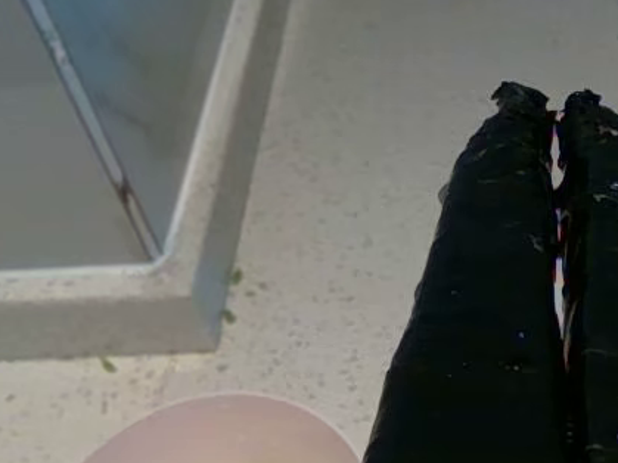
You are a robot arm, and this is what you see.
**Depth to the spot at column 347, row 120, please. Tell me briefly.**
Close to 51.1 cm.

**Does the gap between the lens and the spot at column 474, row 2 exceed 90 cm?**
Nope

**Let me know the depth of the spot at column 87, row 136. Tell me briefly.**
The depth is 35.9 cm.

**The spot at column 320, row 261 and the spot at column 465, row 15: which one is nearer to the camera? Tell me briefly.**
The spot at column 320, row 261 is nearer.

**Quick one: depth of the spot at column 351, row 68? Tell me briefly.**
About 54.0 cm from the camera.

